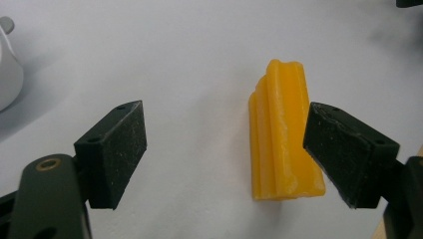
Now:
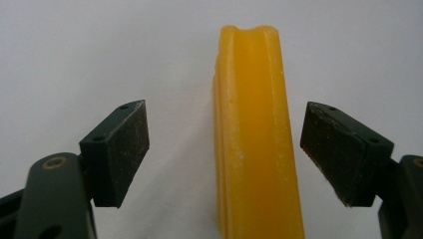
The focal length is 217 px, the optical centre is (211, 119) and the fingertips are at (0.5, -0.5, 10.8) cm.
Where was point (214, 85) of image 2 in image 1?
[255, 98]
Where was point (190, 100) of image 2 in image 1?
[232, 109]
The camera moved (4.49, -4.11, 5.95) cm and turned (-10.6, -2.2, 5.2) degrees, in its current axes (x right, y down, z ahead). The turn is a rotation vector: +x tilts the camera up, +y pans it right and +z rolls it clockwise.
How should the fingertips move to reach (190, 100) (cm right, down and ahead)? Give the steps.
Match in image 1: (232, 109)
Lens distortion: small
Corrected for the turn = (232, 109) rotated by (10.6, 2.2, -5.2) degrees = (238, 66)
Shift in x = 238 - 190 = 48 px
Pixels from centre = 238 - 211 = 27 px
Depth = (focal length · move right - pixels from centre · move ahead) / shift = (217 · 4.49 - 27 · 5.95) / 48 = (974.33 - 160.65) / 48 = 813.68 / 48 = 17.0 cm
Right of the camera = (x - centre x) · depth / focal length = (190 - 211) · 17.0 / 217 = -1.6 cm
Down from the camera = (y - centre y) · depth / focal length = (100 - 119) · 17.0 / 217 = -1.5 cm
Offset = (right, down, depth) - fingertips = (-1.6, -1.5, 17.0) - (0.5, -0.5, 10.8) = (-2.1, -1.0, 6.2) cm
Is that point where the fingertips would close? no
